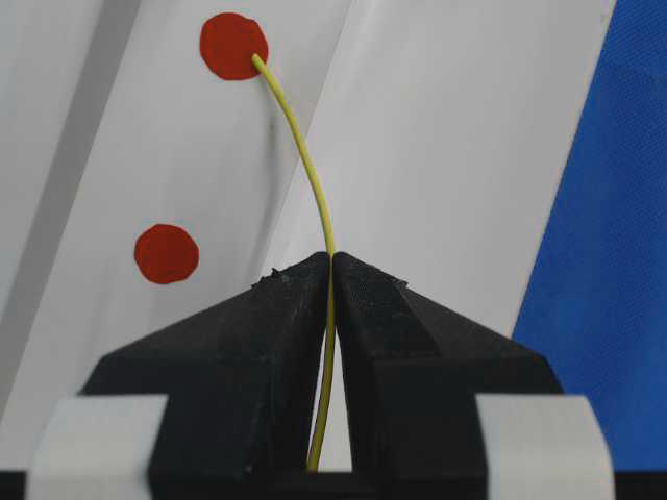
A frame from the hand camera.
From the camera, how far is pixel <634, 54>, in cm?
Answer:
About 22.2 centimetres.
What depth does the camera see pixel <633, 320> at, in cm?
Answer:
About 23.2 centimetres.
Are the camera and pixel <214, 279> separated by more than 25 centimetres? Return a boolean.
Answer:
False
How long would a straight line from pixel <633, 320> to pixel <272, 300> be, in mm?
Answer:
About 170 millimetres.
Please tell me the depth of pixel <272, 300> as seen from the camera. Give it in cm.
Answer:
About 11.0 centimetres.
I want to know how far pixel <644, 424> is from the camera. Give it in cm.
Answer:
About 23.4 centimetres.
